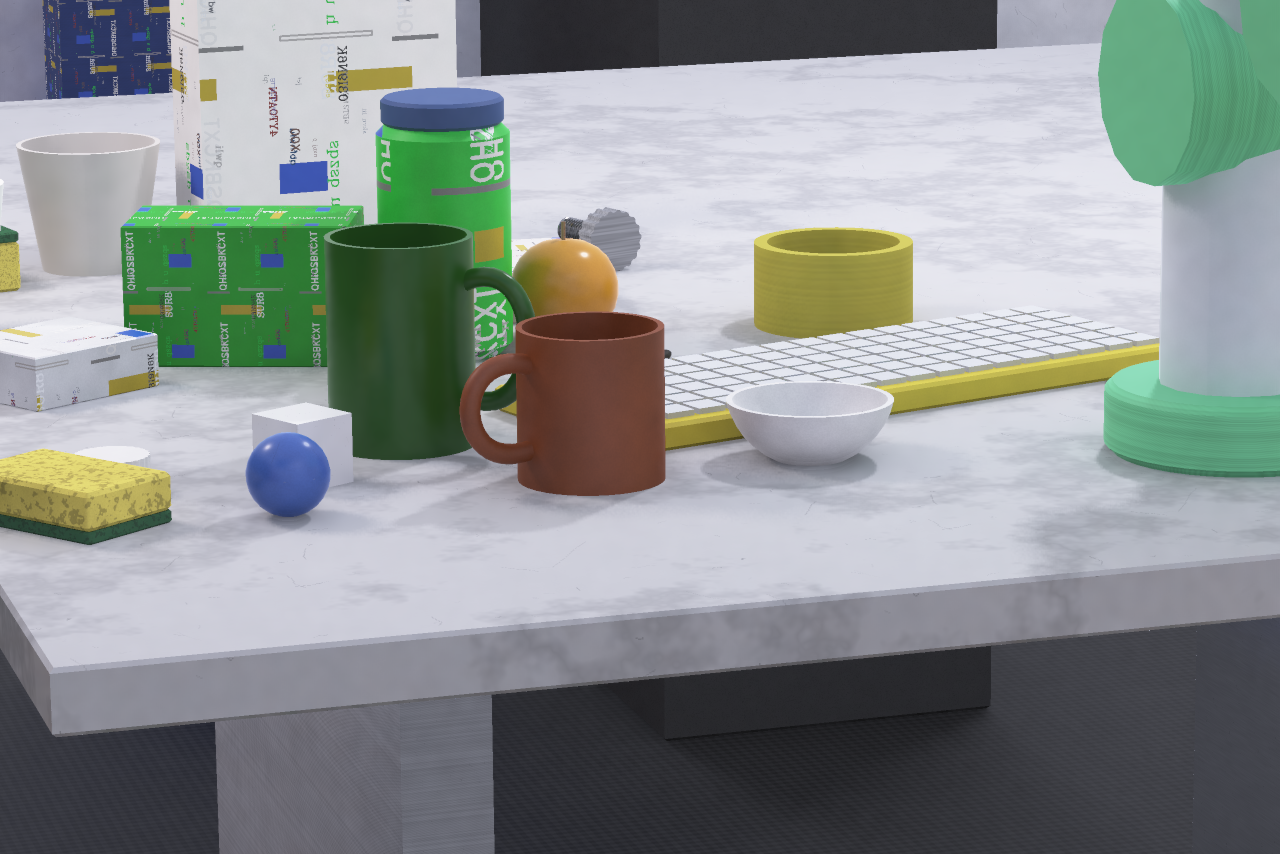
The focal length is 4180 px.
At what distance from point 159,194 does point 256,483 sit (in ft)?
3.049

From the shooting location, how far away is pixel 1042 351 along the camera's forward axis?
223.7 centimetres

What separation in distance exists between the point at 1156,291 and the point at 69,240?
66.0 centimetres

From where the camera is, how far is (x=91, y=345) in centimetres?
221.5

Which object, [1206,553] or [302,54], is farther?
[302,54]

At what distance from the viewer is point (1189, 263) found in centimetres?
203.7

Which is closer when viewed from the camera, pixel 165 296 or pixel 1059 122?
pixel 165 296

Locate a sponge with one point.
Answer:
(80, 496)

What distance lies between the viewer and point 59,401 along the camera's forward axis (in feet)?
7.223

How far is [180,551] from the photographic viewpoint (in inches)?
75.06

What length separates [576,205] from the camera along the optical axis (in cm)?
279.1

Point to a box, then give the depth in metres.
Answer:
(231,282), 2.287 metres

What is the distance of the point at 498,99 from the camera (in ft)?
7.524

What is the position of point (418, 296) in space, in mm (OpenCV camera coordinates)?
(-109, -64, 2061)

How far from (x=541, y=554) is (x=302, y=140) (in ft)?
2.441

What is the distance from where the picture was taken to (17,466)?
196.7cm

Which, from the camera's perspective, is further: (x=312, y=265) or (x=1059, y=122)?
(x=1059, y=122)

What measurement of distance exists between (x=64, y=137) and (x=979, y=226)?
588 millimetres

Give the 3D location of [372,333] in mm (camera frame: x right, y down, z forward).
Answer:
(-132, -46, 2066)
